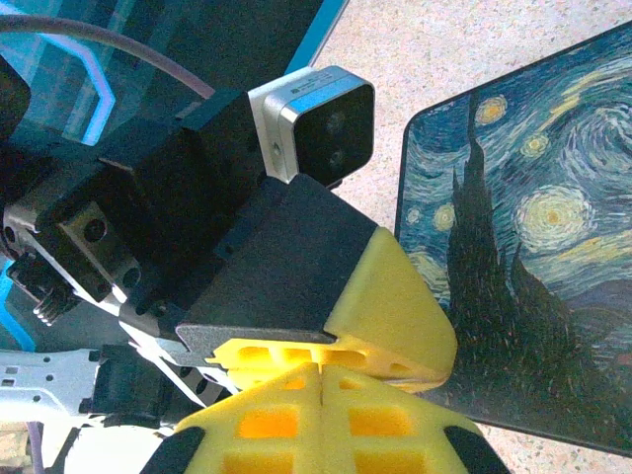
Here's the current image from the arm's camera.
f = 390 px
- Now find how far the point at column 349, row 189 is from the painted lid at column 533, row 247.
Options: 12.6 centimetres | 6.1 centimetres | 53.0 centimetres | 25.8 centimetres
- 25.8 centimetres
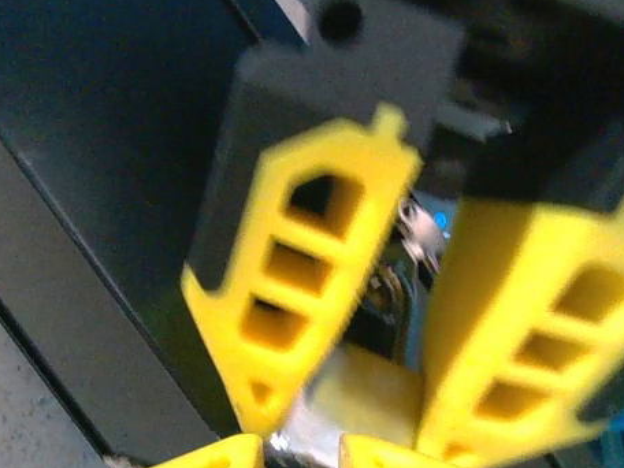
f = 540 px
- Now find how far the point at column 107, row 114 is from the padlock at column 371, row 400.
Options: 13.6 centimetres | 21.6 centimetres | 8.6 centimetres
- 8.6 centimetres
